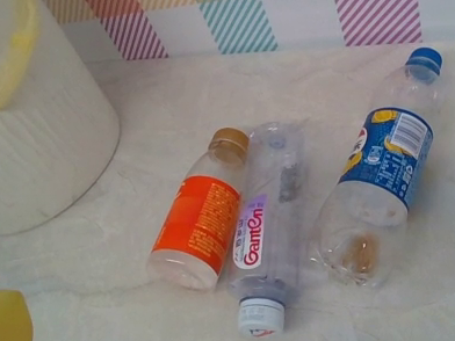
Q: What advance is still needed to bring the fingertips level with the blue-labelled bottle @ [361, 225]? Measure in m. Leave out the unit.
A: 0.196
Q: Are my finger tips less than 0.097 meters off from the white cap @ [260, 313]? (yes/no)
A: No.
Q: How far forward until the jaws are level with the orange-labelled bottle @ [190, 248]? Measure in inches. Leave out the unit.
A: 8.2
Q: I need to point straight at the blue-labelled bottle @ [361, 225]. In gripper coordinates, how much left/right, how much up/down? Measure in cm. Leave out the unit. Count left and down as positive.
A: (-7.7, 12.4)
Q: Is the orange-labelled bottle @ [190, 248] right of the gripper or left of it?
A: left
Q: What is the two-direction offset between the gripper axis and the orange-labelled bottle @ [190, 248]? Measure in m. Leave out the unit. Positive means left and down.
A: (0.047, 0.155)
